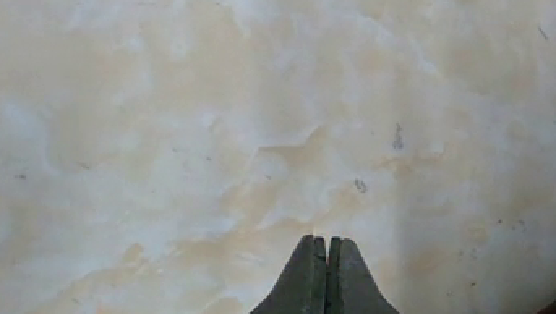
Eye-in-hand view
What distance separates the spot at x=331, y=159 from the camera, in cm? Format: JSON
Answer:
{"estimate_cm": 26.2}
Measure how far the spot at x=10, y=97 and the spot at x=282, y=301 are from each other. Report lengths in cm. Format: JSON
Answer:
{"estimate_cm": 15.0}
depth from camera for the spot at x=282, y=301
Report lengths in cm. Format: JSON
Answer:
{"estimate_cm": 10.6}
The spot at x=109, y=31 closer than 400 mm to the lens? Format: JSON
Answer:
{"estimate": true}
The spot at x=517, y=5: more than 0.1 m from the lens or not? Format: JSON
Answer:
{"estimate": true}
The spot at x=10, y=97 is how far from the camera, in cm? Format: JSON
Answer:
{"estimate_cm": 22.4}
